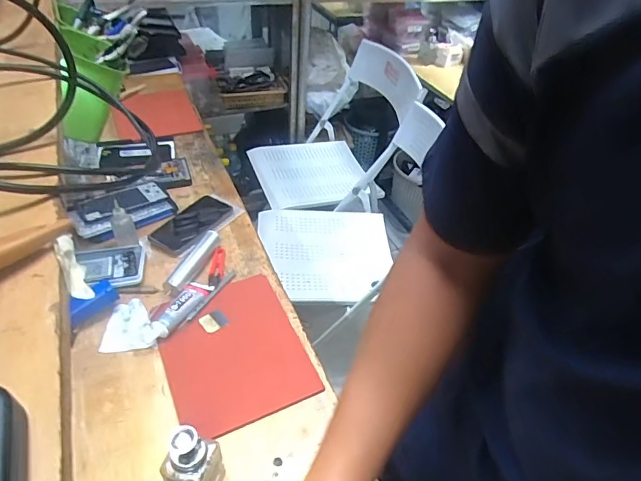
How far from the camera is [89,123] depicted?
0.594 m

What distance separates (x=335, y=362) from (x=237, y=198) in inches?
29.72

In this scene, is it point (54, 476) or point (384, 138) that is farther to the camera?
point (384, 138)

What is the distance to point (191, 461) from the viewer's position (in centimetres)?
46.9

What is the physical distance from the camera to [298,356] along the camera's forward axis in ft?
2.252

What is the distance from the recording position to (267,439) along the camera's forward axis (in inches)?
22.94

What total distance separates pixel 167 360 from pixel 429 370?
0.433 metres

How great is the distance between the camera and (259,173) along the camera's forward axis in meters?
1.475

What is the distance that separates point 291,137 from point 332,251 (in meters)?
0.615

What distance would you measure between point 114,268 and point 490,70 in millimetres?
677

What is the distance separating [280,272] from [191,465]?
2.376 feet

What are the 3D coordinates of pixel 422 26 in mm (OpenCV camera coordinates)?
(355, -742, 1523)

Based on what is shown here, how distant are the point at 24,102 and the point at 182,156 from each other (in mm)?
635

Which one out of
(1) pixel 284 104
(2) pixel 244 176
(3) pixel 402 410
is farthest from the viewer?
(2) pixel 244 176

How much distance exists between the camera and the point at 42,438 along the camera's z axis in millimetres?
189

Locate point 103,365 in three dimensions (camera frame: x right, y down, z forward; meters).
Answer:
(-0.313, 0.180, 0.642)

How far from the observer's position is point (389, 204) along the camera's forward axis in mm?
1944

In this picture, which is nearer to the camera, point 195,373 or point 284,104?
point 195,373

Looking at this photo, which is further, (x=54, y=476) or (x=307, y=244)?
(x=307, y=244)

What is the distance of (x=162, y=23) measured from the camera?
1.327m

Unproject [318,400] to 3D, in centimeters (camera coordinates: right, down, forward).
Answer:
(-0.3, 22.9, 62.4)

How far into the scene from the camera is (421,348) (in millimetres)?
375

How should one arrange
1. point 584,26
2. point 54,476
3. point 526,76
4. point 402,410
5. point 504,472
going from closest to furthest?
point 54,476 < point 584,26 < point 526,76 < point 402,410 < point 504,472
